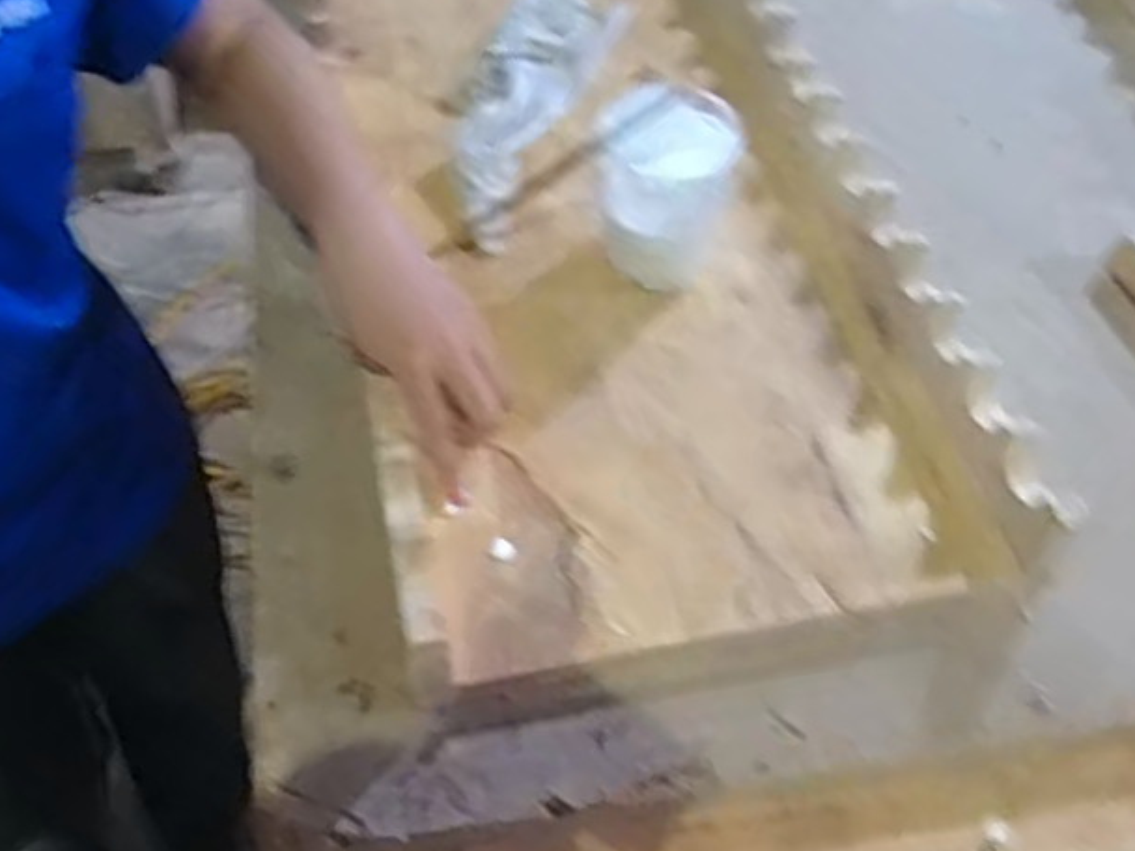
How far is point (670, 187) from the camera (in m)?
0.659
